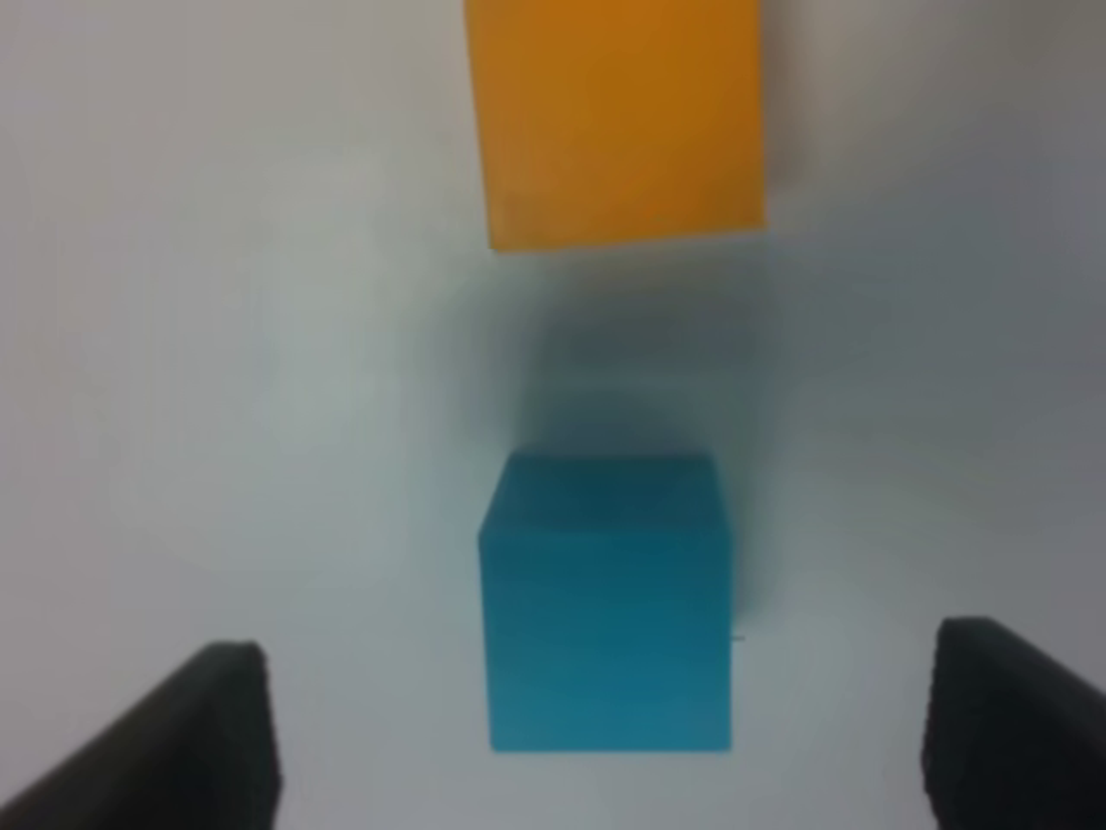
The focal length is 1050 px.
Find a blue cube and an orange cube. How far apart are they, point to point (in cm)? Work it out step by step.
Blue cube: pixel (605, 599), depth ~ 17.1 cm
Orange cube: pixel (612, 114), depth ~ 15.1 cm
Offset in the image plane ~ 7.3 cm
Depth offset = 17.1 - 15.1 = 2.0 cm
Total distance = sqrt(offset in the image plane**2 + depth offset**2) = sqrt(7.3**2 + 2.0**2) = 7.6 cm
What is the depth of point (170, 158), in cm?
19.7
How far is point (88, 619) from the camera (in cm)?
22.3
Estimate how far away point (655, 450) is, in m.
0.206
